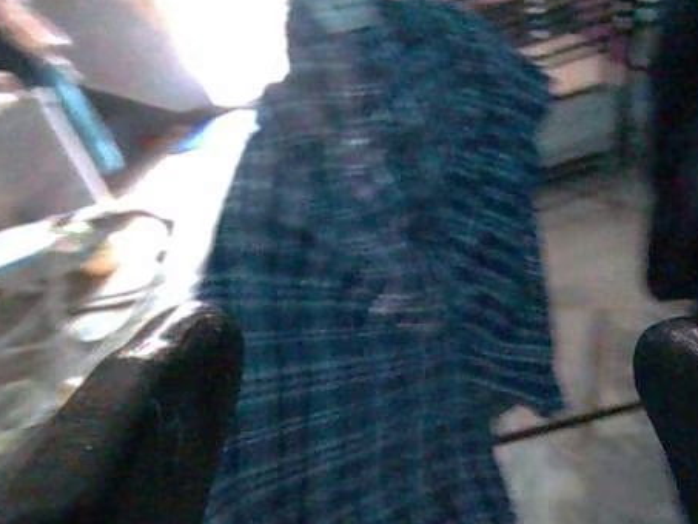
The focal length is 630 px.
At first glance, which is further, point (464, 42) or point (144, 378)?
point (464, 42)

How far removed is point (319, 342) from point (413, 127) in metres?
0.123

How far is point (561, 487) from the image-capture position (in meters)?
0.826

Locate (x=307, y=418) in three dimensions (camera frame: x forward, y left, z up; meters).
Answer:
(0.301, 0.020, -0.076)

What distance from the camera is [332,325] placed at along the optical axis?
11.84 inches

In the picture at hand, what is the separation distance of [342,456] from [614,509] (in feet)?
2.062

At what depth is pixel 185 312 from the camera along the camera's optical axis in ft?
0.298

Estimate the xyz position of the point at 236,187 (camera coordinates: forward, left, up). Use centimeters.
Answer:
(28.4, 4.9, 3.2)

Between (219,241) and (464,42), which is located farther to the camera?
(464,42)

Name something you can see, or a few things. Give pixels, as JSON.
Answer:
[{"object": "plaid shirt", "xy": [369, 336]}]

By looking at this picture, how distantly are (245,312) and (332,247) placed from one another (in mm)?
49

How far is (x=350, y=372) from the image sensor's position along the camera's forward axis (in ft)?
1.022

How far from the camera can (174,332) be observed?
0.274 feet

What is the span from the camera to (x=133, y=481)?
0.064 m

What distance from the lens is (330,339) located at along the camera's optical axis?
0.990ft

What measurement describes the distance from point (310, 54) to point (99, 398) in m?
0.242

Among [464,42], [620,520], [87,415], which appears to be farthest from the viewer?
[620,520]

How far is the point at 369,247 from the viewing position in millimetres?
297
